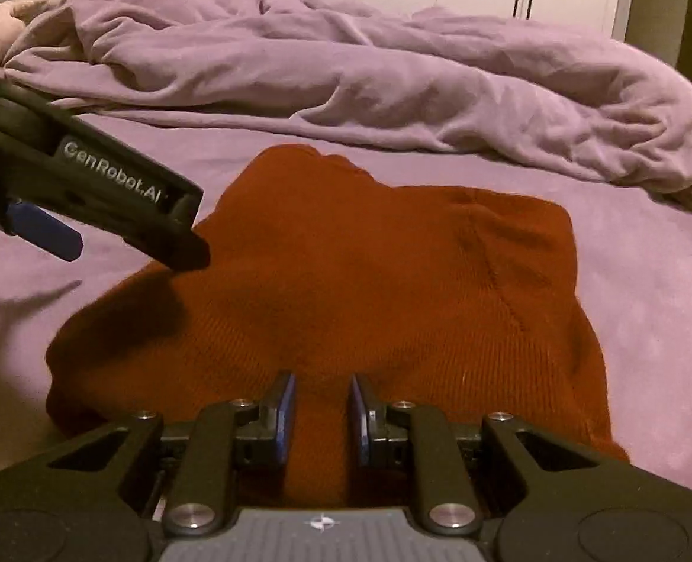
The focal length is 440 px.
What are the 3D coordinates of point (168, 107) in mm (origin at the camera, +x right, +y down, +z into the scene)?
(-253, -251, 566)

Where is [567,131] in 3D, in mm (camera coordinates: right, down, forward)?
(296, -198, 509)

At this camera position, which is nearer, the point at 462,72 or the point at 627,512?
the point at 627,512

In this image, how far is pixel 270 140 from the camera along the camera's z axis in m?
0.49

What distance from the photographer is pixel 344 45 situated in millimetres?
538

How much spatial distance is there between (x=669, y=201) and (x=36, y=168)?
0.67 meters

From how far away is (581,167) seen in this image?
506mm

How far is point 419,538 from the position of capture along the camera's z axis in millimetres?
53

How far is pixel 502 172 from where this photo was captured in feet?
1.56

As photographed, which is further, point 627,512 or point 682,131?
point 682,131

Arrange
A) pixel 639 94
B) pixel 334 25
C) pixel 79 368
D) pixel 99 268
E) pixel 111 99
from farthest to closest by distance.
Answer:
1. pixel 334 25
2. pixel 111 99
3. pixel 639 94
4. pixel 99 268
5. pixel 79 368

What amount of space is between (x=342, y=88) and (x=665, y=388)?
1.529 feet

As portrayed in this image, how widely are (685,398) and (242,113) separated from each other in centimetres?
57.2

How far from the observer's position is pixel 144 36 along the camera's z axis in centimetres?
59.7

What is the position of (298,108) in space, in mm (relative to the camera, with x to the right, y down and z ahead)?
(-59, -220, 532)

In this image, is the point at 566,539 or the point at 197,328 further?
the point at 197,328

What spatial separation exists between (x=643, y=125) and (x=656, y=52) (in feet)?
11.61

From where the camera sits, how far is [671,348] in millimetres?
242

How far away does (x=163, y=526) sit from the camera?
0.170 ft

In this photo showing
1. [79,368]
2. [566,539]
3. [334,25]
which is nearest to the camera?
[566,539]

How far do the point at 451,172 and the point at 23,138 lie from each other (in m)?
0.42

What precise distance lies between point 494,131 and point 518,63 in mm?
153

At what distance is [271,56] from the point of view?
52.8cm
